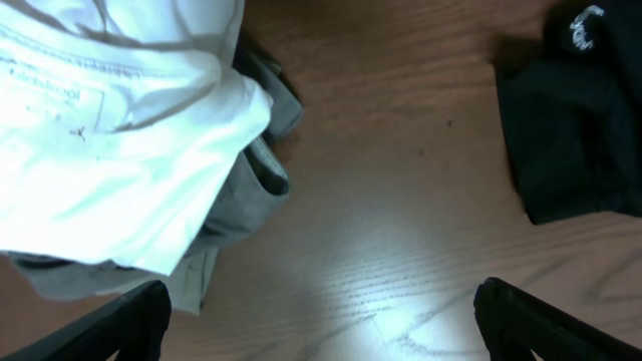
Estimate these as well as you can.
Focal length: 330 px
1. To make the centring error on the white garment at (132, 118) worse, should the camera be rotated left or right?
Right.
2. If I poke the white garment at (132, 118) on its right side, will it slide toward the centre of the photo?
No.
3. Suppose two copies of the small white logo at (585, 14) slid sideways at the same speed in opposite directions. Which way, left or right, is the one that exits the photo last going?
Left.
